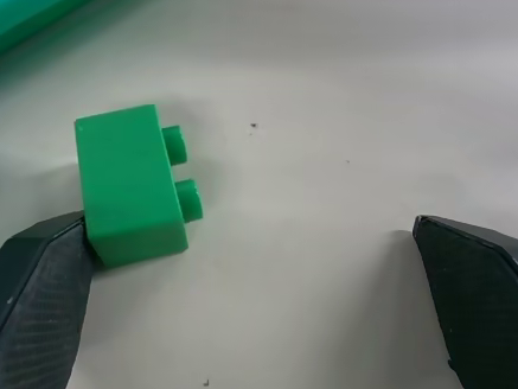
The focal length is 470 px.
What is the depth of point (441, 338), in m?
0.095
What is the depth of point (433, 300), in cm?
9.3
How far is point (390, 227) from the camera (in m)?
0.109
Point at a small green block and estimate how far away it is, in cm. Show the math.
Position in the image: (139, 211)
Opposite edges: (121, 111), (152, 256)
Apparent span = sqrt((152 - 121)**2 + (256 - 111)**2) = 148 px
True span ~ 3.2 cm
Depth = focal length * true span / apparent span = 470 * 3.2 / 148 = 10.2 cm
